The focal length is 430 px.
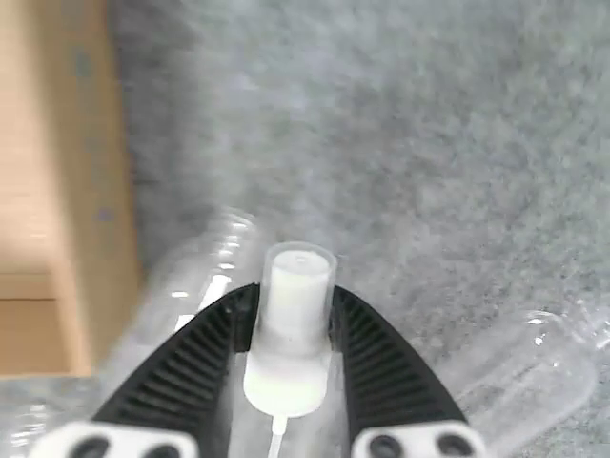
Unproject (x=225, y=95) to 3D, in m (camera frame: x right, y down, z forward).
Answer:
(-0.032, -0.048, 0.155)

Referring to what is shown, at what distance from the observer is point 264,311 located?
12.5 centimetres

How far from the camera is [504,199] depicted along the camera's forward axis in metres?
0.169

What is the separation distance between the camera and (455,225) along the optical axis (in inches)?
6.78

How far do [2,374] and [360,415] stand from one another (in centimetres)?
12.4

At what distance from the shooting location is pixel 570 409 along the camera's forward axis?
0.667 ft

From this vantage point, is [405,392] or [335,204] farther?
[335,204]

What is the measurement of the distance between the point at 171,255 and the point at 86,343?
4.8cm

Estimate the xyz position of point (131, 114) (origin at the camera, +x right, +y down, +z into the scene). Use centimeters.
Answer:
(-6.7, -4.2, 15.7)

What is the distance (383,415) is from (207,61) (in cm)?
12.7

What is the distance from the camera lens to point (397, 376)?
0.312 ft

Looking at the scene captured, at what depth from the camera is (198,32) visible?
0.149 metres

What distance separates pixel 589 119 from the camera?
0.525ft

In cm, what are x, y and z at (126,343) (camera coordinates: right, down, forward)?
(-8.1, 4.9, 18.6)

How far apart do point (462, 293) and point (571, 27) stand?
4.19 inches

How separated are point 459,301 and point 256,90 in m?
0.119

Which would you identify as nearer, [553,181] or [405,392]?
[405,392]

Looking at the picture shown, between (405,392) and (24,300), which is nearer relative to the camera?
(405,392)

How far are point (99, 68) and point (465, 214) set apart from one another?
14.1 centimetres

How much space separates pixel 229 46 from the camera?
0.150m

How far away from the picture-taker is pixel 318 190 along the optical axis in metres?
0.166
